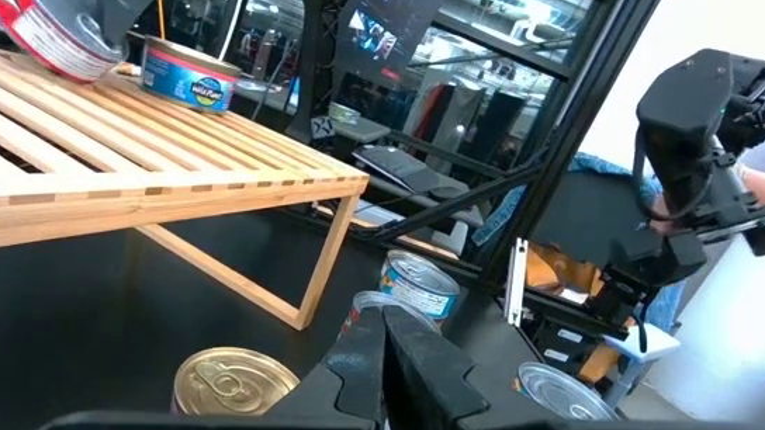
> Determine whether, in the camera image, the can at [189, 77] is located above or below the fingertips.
above
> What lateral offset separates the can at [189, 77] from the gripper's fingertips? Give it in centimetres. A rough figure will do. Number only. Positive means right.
-11
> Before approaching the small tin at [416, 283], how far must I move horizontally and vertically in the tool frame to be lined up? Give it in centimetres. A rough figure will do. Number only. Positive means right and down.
[8, 14]
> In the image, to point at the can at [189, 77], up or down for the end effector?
up
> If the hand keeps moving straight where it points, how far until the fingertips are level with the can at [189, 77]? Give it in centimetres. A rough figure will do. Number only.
25
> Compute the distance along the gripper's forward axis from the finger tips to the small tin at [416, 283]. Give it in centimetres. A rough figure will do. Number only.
35
